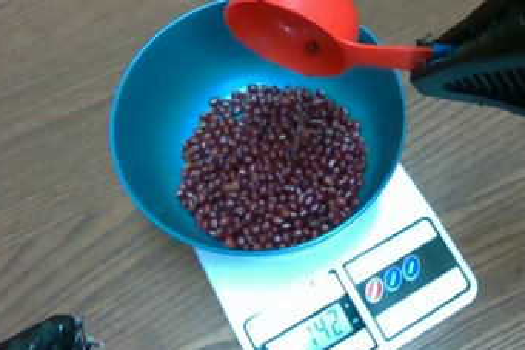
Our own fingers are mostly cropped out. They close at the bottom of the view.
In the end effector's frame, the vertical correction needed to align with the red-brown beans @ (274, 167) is 6.7 cm down.
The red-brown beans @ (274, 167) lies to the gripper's left.
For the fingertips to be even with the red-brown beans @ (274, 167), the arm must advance 21.4 cm.
